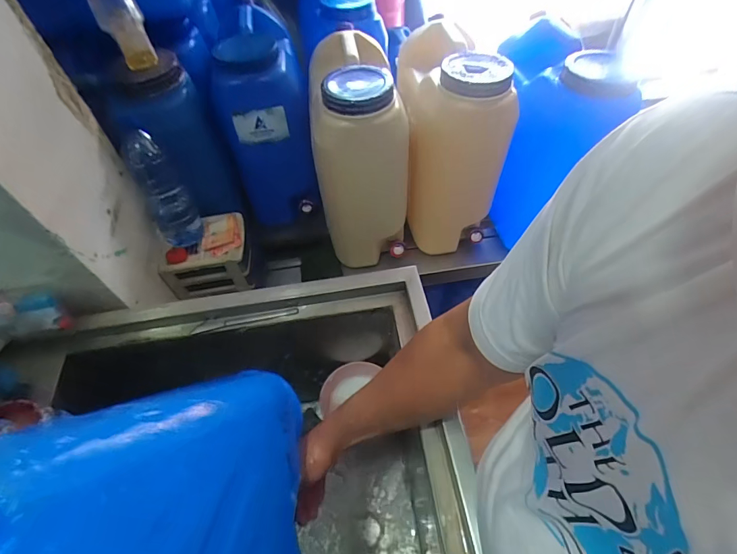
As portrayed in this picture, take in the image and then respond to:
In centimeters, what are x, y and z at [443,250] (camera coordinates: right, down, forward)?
(18.2, -6.4, 94.7)

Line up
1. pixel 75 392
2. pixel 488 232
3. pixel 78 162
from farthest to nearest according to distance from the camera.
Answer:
pixel 488 232 → pixel 75 392 → pixel 78 162

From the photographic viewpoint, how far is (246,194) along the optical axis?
89.2cm

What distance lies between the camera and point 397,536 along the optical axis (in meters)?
0.763

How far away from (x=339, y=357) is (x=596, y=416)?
58.0 cm

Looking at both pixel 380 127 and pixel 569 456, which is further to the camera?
pixel 380 127

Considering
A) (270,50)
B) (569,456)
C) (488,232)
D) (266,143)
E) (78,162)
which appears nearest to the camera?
(569,456)

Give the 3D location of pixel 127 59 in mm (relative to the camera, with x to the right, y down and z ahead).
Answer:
(-411, -370, 668)

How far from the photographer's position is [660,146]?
8.06 inches

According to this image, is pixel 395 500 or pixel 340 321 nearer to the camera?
pixel 340 321

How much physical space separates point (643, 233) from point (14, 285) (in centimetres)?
71.2

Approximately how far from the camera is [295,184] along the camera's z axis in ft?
2.975

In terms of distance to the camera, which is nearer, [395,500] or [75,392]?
[75,392]

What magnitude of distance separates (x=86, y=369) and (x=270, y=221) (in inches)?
18.83

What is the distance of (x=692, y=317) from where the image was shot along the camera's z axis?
0.598 feet

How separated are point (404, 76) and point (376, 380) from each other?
26.60 inches

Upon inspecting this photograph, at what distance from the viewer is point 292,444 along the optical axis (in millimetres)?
450

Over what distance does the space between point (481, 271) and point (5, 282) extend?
0.873 meters

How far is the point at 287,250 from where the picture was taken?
0.996 metres

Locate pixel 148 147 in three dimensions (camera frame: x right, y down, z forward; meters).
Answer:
(-0.379, -0.223, 0.676)

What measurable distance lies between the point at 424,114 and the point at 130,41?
49.9 centimetres

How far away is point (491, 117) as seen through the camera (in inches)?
26.55

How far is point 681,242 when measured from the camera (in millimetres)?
190
